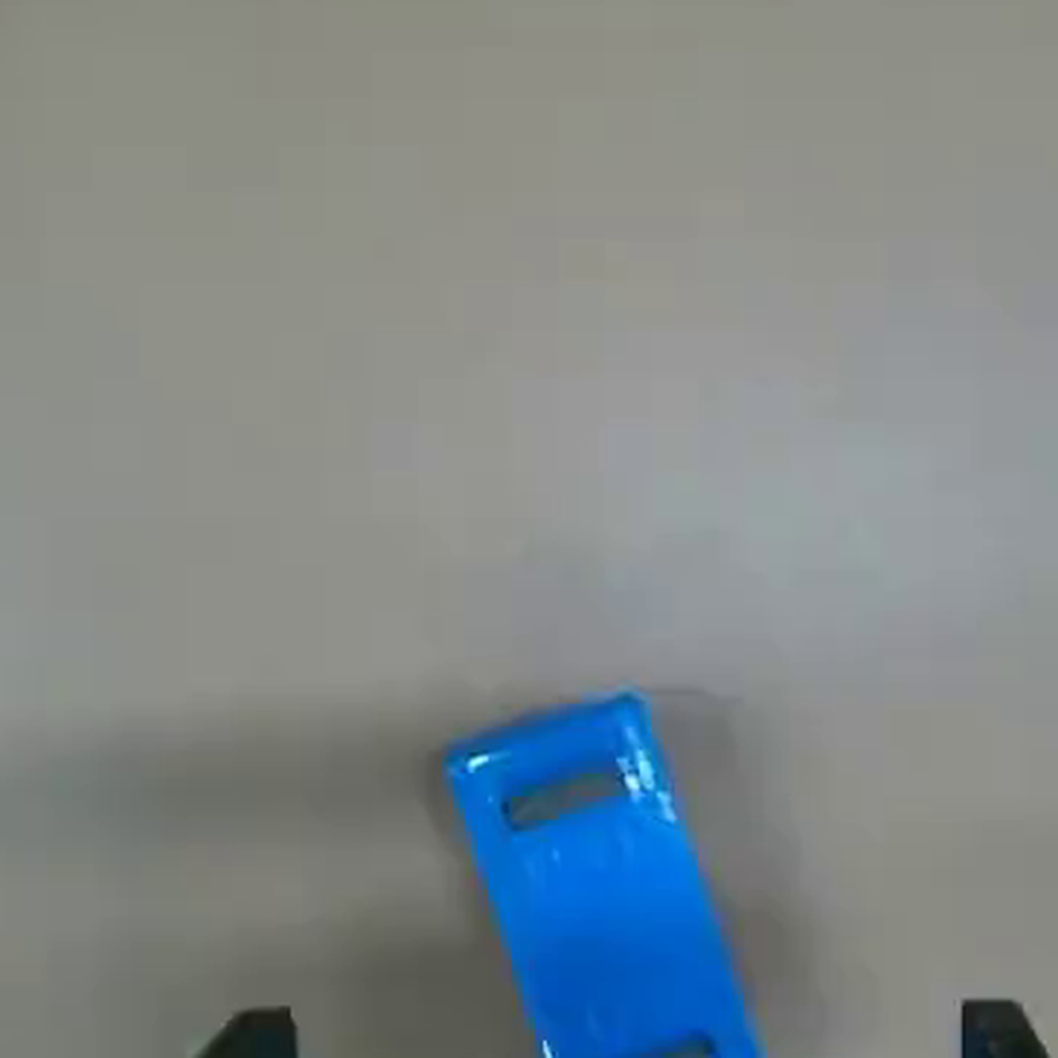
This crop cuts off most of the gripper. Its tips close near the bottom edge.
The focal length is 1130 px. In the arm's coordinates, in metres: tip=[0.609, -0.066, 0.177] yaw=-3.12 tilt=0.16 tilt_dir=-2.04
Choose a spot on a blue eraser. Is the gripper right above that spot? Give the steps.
Blue eraser: pixel (565, 797)
Where the gripper would land: (631, 842)
Offset right in the picture ≈ -0.018 m
Offset up in the picture ≈ 0.010 m
Picture right, in the arm's axes = (cos(yaw), sin(yaw)) = (cos(-3.12), sin(-3.12)) = (-1.000, -0.022)
Picture up, in the arm's axes = (-sin(yaw), cos(yaw)) = (0.022, -1.000)
Move = offset right · picture right + offset up · picture up = -0.018 · (-1.000, -0.022) + 0.010 · (0.022, -1.000) = (0.018, -0.010) m
New position = tip + move = (0.609, -0.066) + (0.018, -0.010) = (0.627, -0.076) m
Length of the move = √(0.018² + (-0.010)²) = 0.021 m
Lined up (within 0.02 m)? 0.021 ≥ 0.02, so no
